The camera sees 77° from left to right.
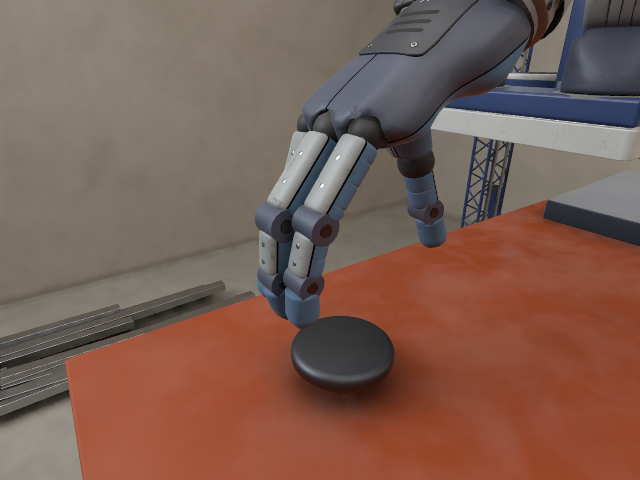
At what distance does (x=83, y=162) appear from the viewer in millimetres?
1915

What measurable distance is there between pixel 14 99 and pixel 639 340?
7.130 ft

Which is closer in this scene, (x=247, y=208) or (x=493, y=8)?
(x=493, y=8)

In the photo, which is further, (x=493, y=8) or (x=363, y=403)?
(x=363, y=403)

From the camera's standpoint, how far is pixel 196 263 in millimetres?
2317

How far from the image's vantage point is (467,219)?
2891mm

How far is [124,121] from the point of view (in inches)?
76.94

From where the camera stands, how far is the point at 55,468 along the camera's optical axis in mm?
1153

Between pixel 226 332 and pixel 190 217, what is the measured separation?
216.9cm

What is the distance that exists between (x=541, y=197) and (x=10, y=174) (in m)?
2.770

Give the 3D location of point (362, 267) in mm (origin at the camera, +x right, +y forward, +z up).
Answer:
(36, 341, -23)

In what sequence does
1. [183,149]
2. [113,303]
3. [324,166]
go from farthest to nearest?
[183,149]
[113,303]
[324,166]

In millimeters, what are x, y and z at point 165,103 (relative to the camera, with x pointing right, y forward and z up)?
(-781, 2031, 690)

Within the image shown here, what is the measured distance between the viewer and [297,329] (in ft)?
0.861

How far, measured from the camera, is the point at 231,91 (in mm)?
2199

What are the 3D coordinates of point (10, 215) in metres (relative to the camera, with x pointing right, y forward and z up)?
(-1.404, 1.823, 0.111)

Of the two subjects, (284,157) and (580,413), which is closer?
(580,413)

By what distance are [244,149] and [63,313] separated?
1248mm

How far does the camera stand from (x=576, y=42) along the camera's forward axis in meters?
0.646

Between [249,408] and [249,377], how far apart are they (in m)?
0.022

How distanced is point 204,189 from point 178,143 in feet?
0.961

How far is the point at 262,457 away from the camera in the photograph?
0.178 m

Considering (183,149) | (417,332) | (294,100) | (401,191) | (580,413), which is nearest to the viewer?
(580,413)
